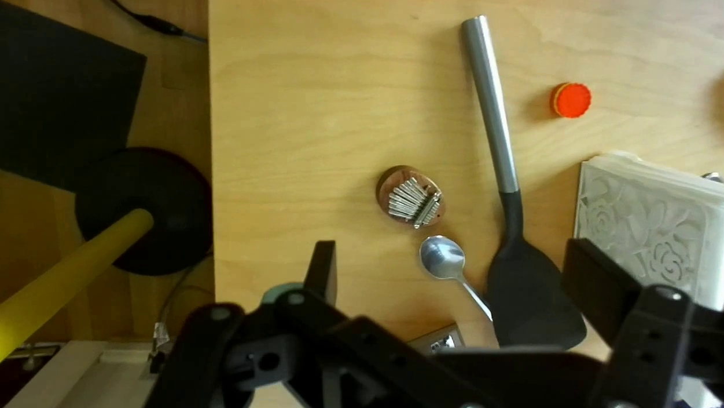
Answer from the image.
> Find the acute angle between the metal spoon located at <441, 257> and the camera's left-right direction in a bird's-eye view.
48°
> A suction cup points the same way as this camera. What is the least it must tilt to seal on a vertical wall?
72°
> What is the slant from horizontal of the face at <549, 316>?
3°
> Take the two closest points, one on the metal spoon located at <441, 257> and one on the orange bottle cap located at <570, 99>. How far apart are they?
155 mm
